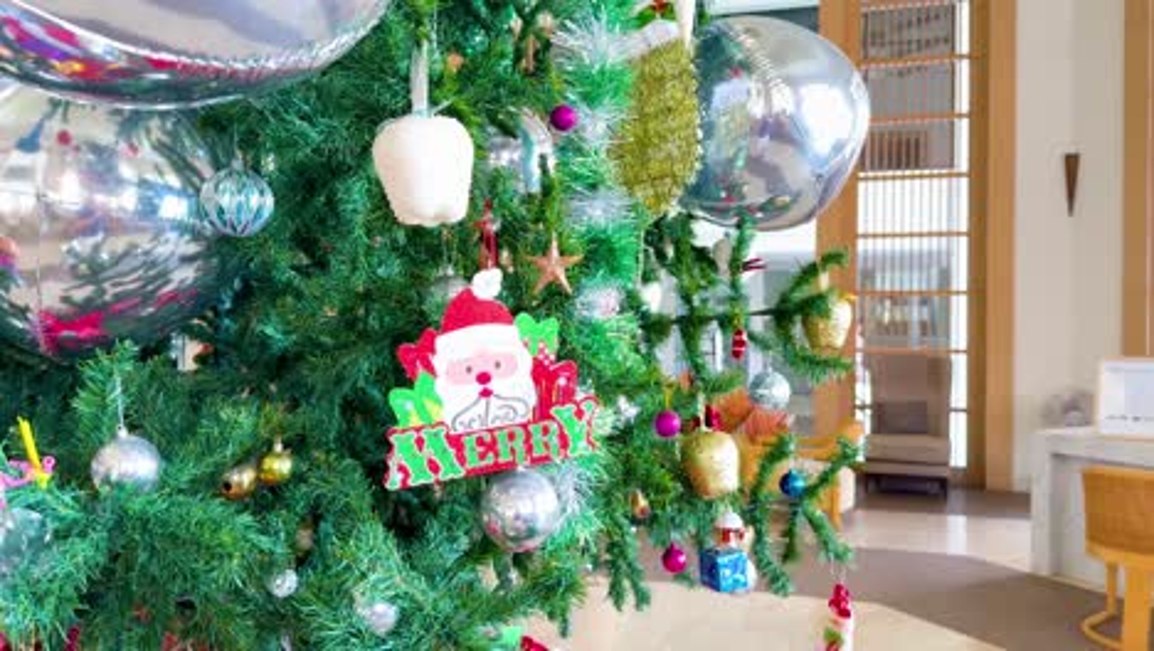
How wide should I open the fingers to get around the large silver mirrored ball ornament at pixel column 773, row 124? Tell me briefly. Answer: 0.9 ft
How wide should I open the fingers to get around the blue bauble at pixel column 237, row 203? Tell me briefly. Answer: 0.2 ft
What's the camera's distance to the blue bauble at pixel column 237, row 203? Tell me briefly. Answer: 4.4 ft.
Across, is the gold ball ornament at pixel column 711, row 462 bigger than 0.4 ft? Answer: No
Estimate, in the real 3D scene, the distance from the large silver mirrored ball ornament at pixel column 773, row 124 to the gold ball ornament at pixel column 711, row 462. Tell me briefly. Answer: It's about 1.5 ft.
